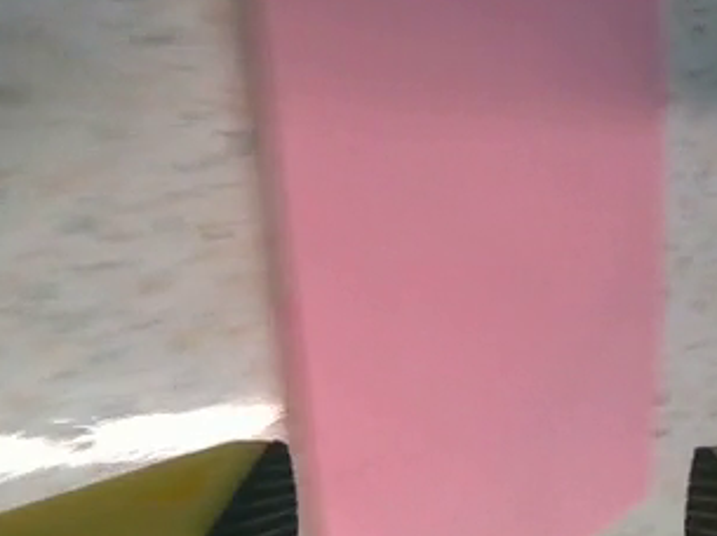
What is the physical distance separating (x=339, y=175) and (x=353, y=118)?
10mm

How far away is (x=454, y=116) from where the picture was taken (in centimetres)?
17.1

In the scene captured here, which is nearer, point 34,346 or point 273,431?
point 34,346

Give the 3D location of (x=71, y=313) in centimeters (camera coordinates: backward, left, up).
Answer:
(-14.8, 4.3, -0.6)

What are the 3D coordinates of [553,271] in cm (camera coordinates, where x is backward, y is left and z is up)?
(-19.9, -4.3, -0.1)

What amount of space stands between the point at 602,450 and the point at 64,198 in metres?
0.15

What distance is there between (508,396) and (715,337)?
0.233 ft

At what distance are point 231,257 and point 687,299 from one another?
0.12m

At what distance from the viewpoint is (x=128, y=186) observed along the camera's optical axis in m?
0.15

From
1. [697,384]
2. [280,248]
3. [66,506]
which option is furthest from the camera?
[697,384]

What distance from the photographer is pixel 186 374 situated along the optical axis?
162mm

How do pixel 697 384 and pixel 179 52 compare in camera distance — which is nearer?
pixel 179 52

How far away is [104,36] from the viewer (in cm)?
13.6

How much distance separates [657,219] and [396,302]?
0.238 ft

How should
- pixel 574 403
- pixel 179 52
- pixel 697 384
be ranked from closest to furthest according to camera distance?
pixel 179 52
pixel 574 403
pixel 697 384

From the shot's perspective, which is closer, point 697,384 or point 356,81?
point 356,81

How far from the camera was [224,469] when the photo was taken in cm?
8.7

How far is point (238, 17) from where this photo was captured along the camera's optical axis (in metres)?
0.14

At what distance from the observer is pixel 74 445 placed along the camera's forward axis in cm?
15.7

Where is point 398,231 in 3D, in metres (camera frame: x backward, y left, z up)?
(-0.174, -0.008, 0.007)

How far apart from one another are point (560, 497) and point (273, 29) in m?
0.14

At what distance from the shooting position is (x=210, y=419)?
168mm

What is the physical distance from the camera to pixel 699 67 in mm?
201
